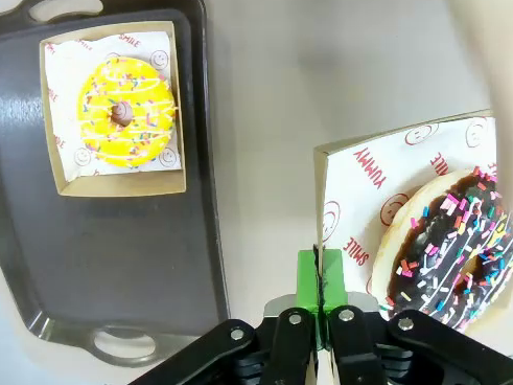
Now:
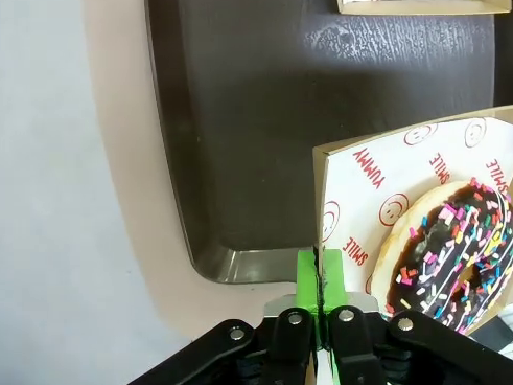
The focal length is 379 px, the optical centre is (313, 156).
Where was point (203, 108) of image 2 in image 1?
[17, 231]
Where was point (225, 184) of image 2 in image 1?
[37, 279]
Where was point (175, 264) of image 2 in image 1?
[22, 322]
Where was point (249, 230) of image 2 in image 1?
[56, 310]
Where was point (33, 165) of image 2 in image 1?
out of view
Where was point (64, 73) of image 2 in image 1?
out of view
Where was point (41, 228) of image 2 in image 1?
out of view
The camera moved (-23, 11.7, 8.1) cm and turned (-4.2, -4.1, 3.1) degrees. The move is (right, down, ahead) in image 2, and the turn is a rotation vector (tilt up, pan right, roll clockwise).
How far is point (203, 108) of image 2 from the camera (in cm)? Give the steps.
Same point in image 1: (17, 231)
Lens distortion: too large to triangulate
Depth ≈ 29.1 cm
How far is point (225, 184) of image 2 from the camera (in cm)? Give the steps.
Same point in image 1: (37, 279)
Lens distortion: too large to triangulate
Depth ≈ 31.3 cm
